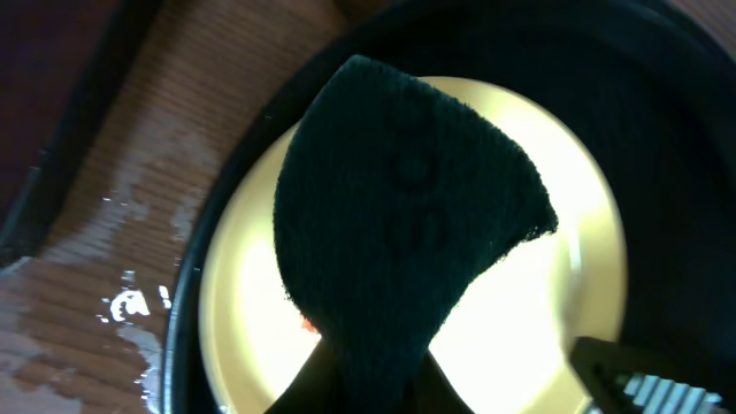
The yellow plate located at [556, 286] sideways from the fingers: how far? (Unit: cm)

right 10.2 cm

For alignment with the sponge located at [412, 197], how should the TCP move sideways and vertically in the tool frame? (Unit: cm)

right 0.9 cm, up 4.1 cm

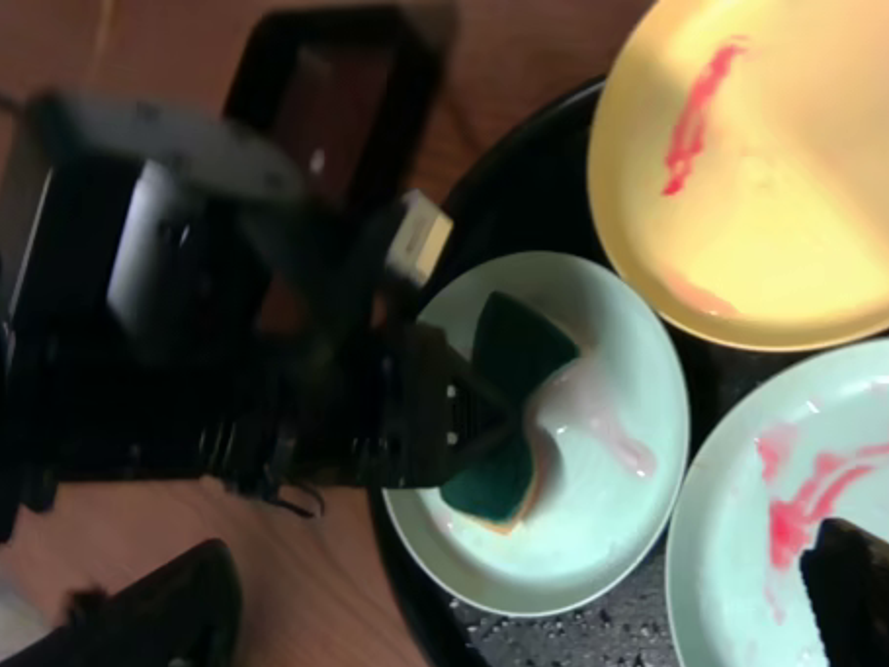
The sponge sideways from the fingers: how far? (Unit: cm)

right 0.7 cm

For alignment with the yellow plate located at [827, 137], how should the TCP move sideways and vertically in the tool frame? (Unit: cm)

right 13.2 cm, up 4.3 cm

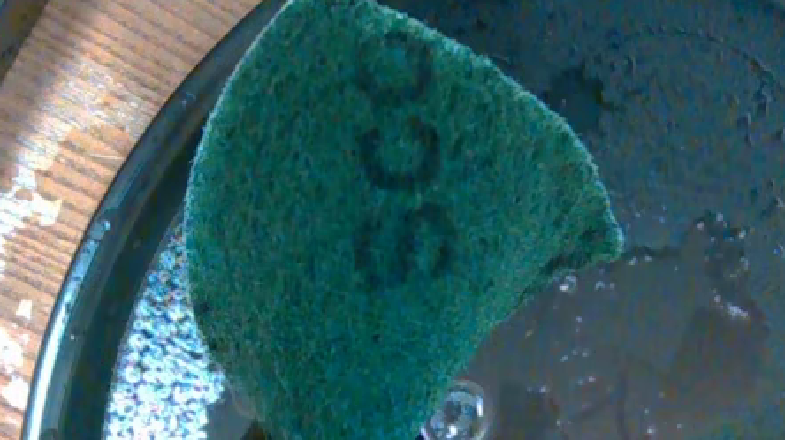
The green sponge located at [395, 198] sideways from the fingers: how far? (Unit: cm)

right 0.9 cm

